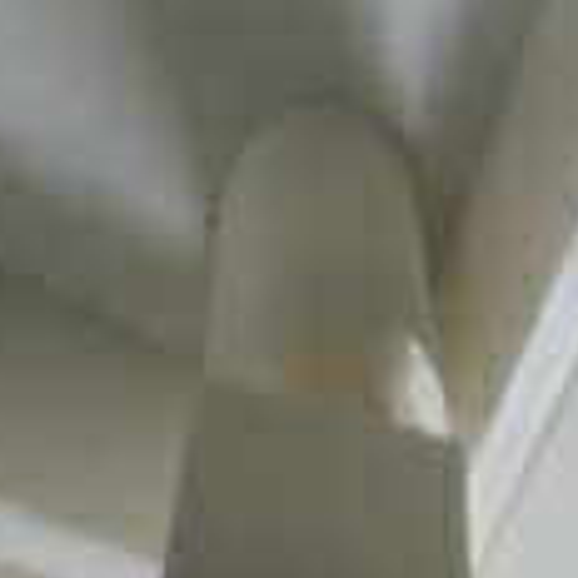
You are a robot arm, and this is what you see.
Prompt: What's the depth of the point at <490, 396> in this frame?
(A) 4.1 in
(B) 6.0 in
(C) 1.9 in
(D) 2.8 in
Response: (A)

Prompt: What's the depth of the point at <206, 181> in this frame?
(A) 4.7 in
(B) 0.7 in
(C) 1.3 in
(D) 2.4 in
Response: (A)

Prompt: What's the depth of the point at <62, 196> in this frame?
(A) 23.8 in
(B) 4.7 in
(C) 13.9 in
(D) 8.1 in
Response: (B)

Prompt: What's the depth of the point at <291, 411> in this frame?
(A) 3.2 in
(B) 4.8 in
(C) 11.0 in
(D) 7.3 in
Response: (A)

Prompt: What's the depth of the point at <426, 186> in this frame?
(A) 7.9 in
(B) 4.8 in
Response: (B)

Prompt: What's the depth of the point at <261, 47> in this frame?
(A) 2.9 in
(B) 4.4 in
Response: (B)

